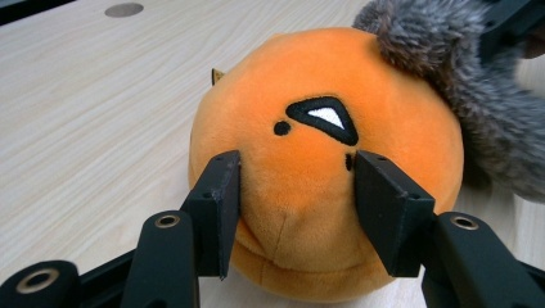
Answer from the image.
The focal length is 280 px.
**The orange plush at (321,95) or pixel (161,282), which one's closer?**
pixel (161,282)

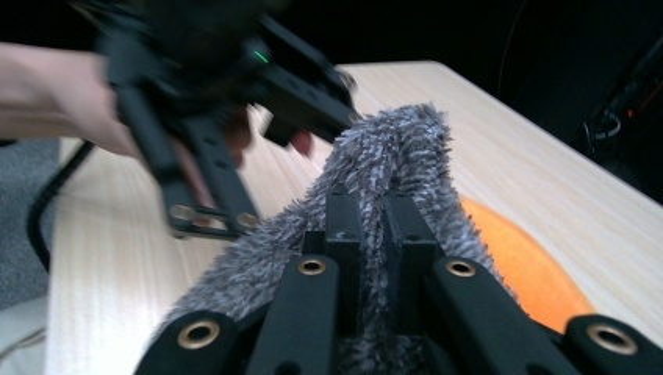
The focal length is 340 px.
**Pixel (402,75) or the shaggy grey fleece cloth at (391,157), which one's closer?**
shaggy grey fleece cloth at (391,157)

